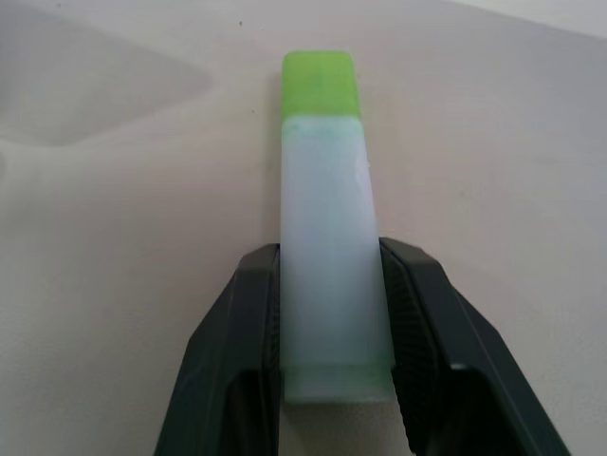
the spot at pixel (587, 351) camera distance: 97 mm
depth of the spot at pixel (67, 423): 83 mm
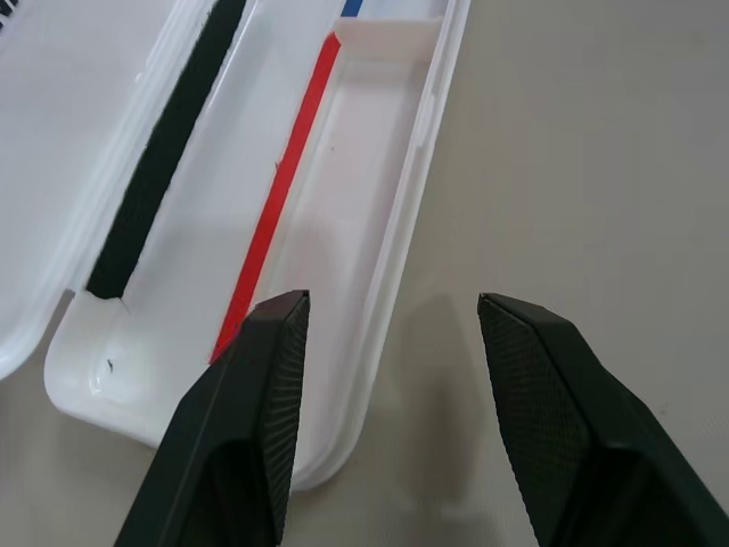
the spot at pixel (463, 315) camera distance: 122 mm
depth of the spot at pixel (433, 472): 112 mm
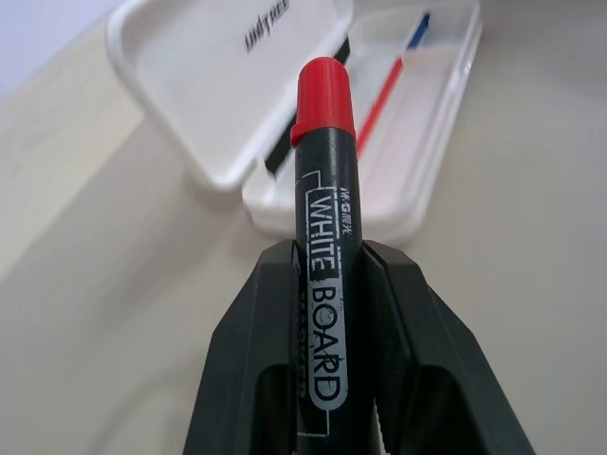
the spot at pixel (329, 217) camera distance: 92 mm
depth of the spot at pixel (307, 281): 85 mm
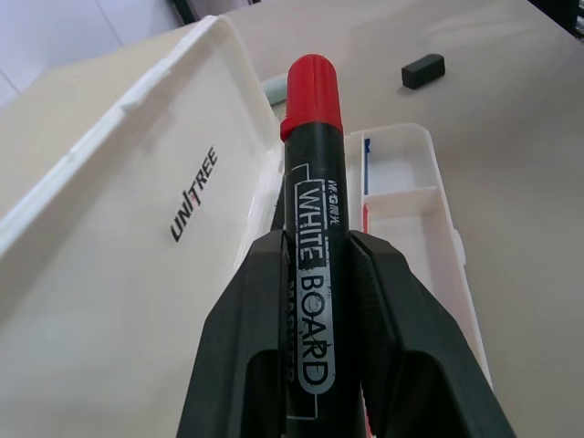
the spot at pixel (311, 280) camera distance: 82 mm
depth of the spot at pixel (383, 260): 75 mm
